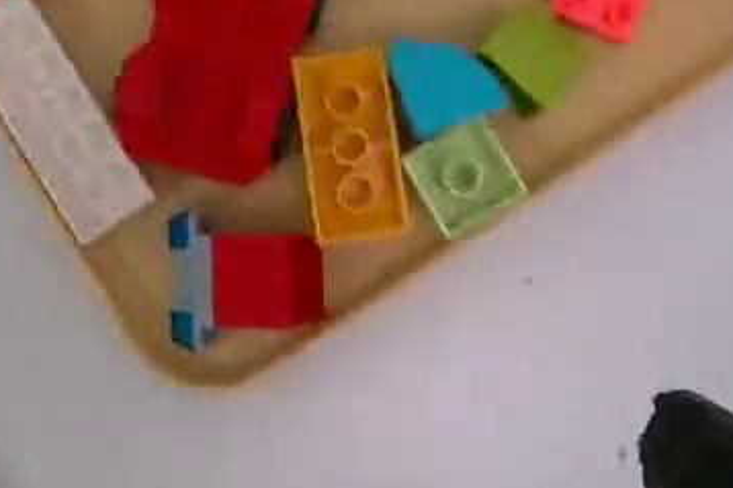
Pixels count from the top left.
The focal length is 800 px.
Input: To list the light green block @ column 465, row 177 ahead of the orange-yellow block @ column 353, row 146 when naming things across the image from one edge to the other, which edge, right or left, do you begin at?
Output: right
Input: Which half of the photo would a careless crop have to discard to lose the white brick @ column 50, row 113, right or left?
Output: left
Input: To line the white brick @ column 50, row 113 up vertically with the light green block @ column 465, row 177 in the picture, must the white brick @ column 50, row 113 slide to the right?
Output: yes
